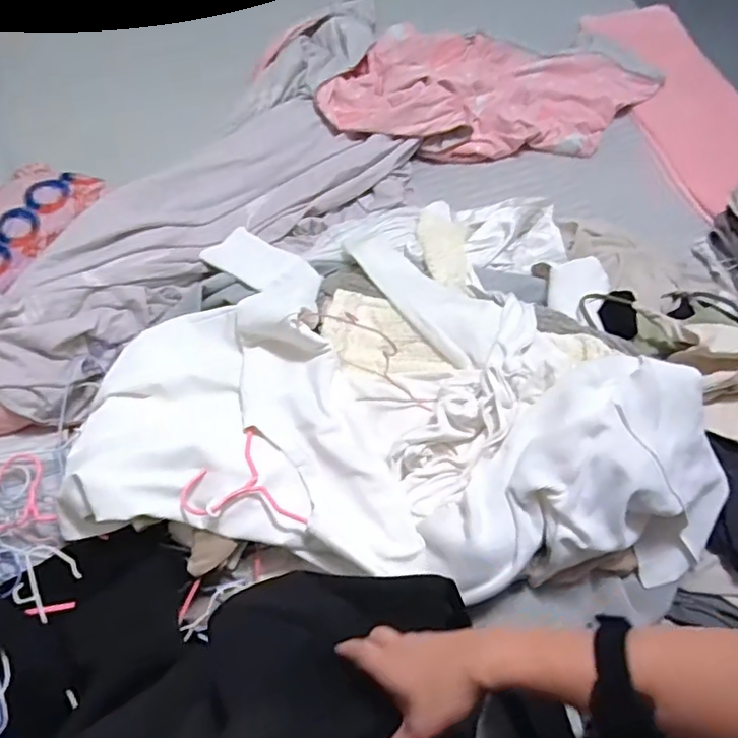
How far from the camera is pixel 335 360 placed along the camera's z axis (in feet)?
2.998

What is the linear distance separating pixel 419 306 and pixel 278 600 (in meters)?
0.531

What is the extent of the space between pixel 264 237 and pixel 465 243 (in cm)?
38.2

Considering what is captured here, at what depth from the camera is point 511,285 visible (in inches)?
39.60

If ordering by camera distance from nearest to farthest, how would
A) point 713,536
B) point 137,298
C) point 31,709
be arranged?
point 31,709, point 713,536, point 137,298

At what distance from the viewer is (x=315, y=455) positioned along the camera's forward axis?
85.2cm

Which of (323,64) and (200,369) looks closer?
(200,369)

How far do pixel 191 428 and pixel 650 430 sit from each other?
1.990ft

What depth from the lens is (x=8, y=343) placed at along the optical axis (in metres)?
0.860

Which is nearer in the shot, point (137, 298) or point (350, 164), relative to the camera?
point (137, 298)

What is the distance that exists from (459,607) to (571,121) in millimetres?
1049

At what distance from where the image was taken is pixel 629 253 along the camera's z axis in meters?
1.058

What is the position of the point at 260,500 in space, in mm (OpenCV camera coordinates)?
(-146, 178, 807)

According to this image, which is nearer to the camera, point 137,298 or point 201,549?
point 201,549

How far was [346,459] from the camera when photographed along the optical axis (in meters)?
0.845

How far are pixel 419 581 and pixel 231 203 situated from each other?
0.774 meters

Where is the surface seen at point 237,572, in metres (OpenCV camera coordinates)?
(-0.187, 0.290, 0.848)

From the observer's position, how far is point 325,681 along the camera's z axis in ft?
1.599

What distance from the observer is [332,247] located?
3.639 ft

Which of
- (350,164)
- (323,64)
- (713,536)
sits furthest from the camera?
(323,64)

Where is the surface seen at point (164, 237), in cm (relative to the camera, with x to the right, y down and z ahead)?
(-34.9, -22.5, 101.8)

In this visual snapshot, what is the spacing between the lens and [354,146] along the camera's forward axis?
1.186 metres

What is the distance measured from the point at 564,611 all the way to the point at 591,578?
0.186 feet
